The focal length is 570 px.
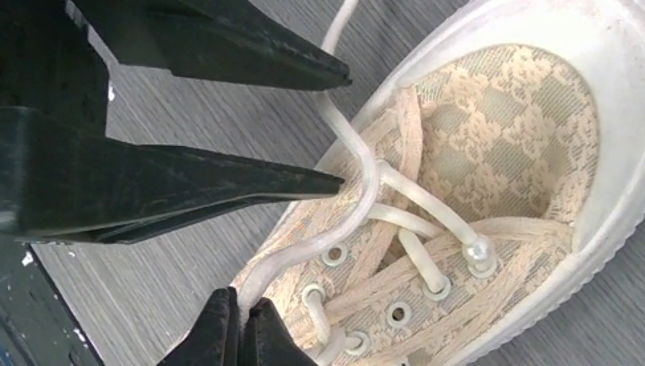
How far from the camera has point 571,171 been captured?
0.18m

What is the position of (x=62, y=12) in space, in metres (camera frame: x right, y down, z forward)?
(-0.066, -0.043, 0.142)

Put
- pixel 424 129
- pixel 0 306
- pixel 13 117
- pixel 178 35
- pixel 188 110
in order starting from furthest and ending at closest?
1. pixel 0 306
2. pixel 188 110
3. pixel 424 129
4. pixel 178 35
5. pixel 13 117

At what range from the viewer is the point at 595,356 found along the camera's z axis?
0.22 metres

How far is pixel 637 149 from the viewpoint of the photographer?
175 millimetres

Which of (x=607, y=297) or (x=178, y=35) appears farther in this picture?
(x=607, y=297)

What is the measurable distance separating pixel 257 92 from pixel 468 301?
134 mm

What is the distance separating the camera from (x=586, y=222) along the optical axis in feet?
0.59

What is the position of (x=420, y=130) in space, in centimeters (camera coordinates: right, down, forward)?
(3.1, -1.6, 19.2)

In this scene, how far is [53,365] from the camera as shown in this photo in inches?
12.10

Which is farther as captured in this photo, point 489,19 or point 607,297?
point 607,297

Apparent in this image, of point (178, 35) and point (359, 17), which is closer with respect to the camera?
point (178, 35)

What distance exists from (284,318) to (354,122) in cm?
7.1

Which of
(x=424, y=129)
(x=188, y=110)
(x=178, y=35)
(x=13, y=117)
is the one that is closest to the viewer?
(x=13, y=117)

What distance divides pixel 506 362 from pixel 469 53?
0.12m

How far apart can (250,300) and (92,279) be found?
0.657ft

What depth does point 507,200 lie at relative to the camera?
20.1 centimetres

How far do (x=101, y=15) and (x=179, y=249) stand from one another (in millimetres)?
153

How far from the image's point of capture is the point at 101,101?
177 millimetres

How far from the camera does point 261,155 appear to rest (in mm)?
264

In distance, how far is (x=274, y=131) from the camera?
26.2cm

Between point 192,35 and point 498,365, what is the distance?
171mm

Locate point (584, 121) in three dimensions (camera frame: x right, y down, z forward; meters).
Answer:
(0.075, -0.017, 0.177)
